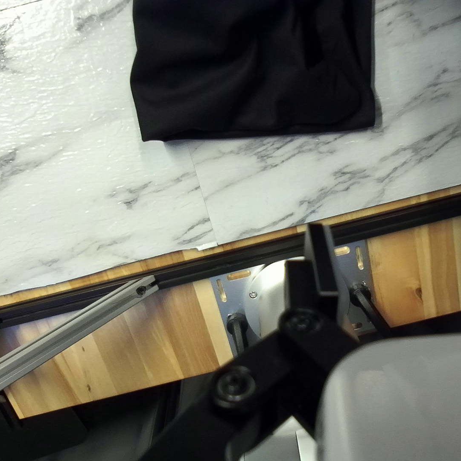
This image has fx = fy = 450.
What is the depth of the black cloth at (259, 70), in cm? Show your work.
True size ≈ 23.4 cm
Opposite edges: (132, 70), (371, 70)
Apparent size = 371 − 132 = 239 px
Distance = focal length × true size ÷ apparent size = 450 × 23.4 ÷ 239 = 44.1 cm
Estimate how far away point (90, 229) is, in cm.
49.1
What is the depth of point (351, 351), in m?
0.092
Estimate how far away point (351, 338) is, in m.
0.100
